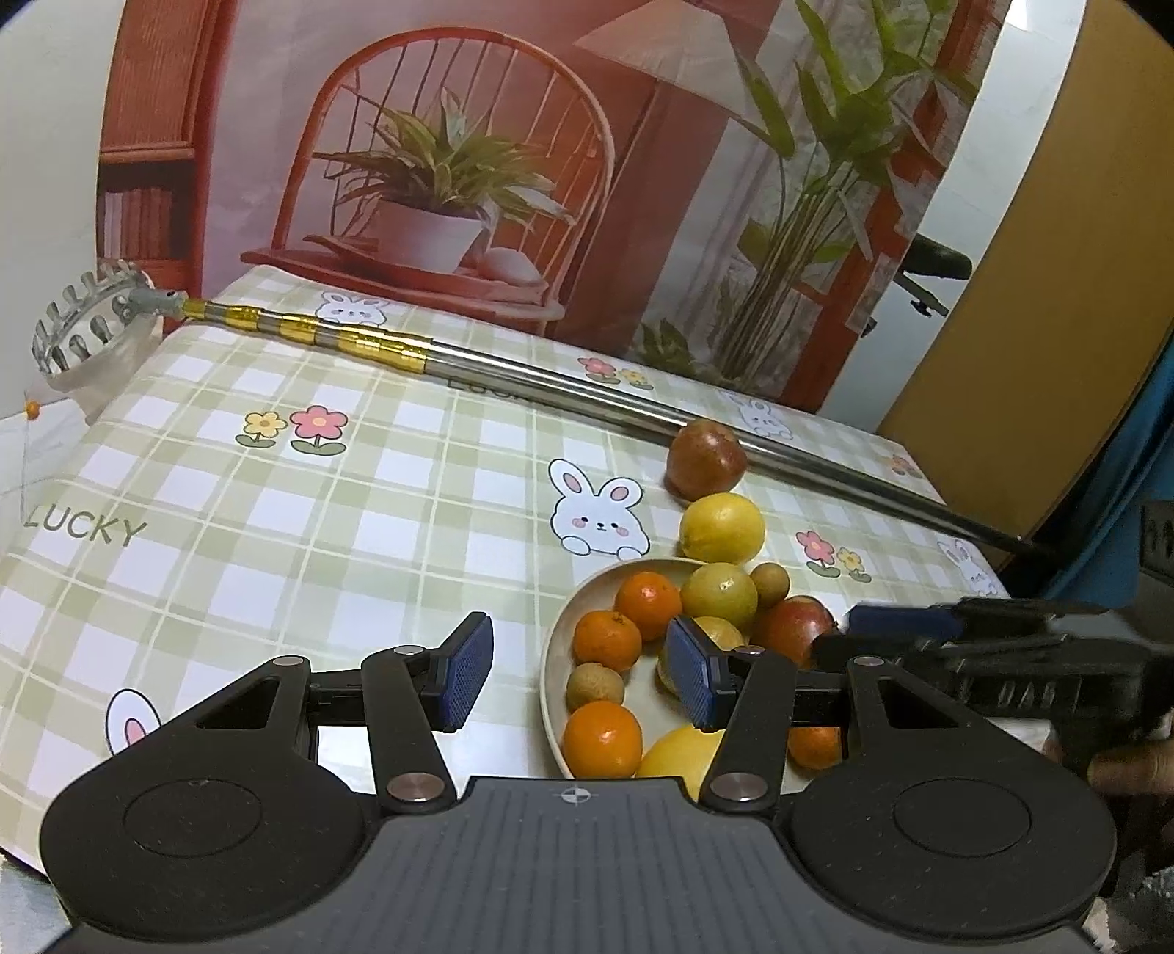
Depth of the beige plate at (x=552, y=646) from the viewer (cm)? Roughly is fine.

around 25 cm

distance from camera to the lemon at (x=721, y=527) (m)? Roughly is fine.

around 0.34 m

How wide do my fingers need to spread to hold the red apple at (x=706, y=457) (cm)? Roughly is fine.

around 6 cm

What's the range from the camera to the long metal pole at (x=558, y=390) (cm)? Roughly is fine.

around 45 cm

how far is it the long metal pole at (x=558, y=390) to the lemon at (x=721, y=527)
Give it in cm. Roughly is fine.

around 19 cm

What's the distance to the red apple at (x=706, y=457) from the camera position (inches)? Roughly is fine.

around 16 in

